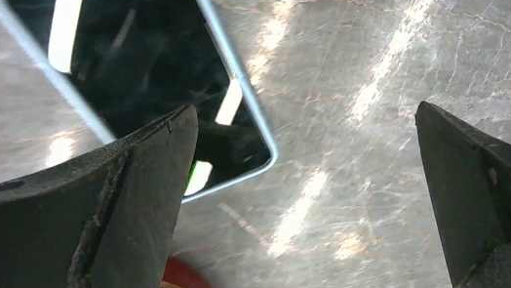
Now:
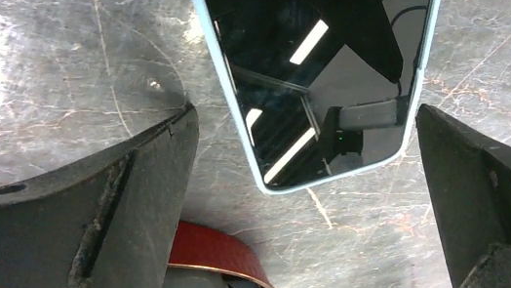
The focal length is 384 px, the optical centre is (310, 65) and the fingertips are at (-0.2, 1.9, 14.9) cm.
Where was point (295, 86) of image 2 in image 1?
[137, 102]
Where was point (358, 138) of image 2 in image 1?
[223, 144]
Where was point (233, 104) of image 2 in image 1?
[95, 123]
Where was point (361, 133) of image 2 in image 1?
[225, 140]
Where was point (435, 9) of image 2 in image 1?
[217, 30]
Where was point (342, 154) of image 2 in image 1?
[211, 162]
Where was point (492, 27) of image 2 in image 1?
[306, 40]
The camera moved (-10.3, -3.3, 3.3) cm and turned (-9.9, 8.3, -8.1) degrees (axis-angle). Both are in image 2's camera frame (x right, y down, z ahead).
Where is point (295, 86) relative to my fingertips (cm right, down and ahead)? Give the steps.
Match in image 1: (137, 102)
Lens distortion: small
With the camera's turn undone = (137, 102) rotated by (9.9, -8.3, 8.1) degrees = (65, 5)
Shift in x = 65 - 295 = -230 px
Pixels from centre = 65 - 310 = -245 px
Depth = (focal length * move right - pixels from centre * move ahead) / shift = (384 * (-10.3) - (-245) * 3.3) / (-230) = (-3955.2 - (-808.5)) / (-230) = -3146.7 / (-230) = 13.7 cm
Right of the camera = (x - centre x) * depth / focal length = (295 - 310) * 13.7 / 384 = -0.5 cm
Down from the camera = (y - centre y) * depth / focal length = (86 - 65) * 13.7 / 384 = 0.7 cm
Offset = (right, down, depth) - fingertips = (-0.5, 0.7, 13.7) - (-0.2, 1.9, 14.9) = (-0.3, -1.2, -1.2) cm
Between the fingers? maybe
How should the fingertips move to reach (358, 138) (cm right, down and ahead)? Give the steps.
Match in image 1: (223, 144)
Lens distortion: small
With the camera's turn undone = (223, 144) rotated by (9.9, -8.3, 8.1) degrees = (158, 61)
Shift in x = 158 - 358 = -200 px
Pixels from centre = 158 - 310 = -152 px
Depth = (focal length * move right - pixels from centre * move ahead) / shift = (384 * (-10.3) - (-152) * 3.3) / (-200) = (-3955.2 - (-501.6)) / (-200) = -3453.6 / (-200) = 17.3 cm
Right of the camera = (x - centre x) * depth / focal length = (358 - 310) * 17.3 / 384 = 2.2 cm
Down from the camera = (y - centre y) * depth / focal length = (138 - 65) * 17.3 / 384 = 3.3 cm
Offset = (right, down, depth) - fingertips = (2.2, 3.3, 17.3) - (-0.2, 1.9, 14.9) = (2.4, 1.4, 2.4) cm
Between the fingers? no
